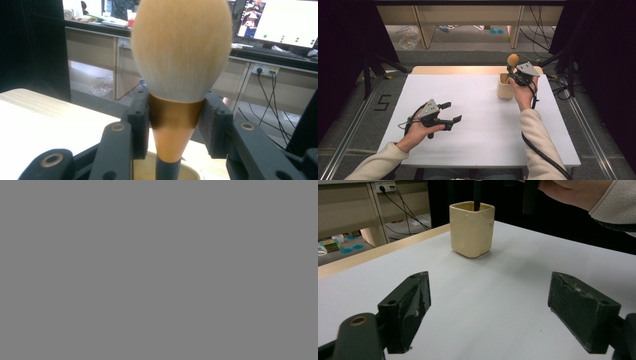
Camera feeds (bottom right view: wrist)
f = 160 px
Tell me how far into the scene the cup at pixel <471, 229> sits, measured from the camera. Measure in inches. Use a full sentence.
The cup at pixel <471, 229> sits 13.5 inches from the camera.
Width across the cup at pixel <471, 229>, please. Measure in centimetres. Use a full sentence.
Edge to edge, the cup at pixel <471, 229> spans 9.8 centimetres.
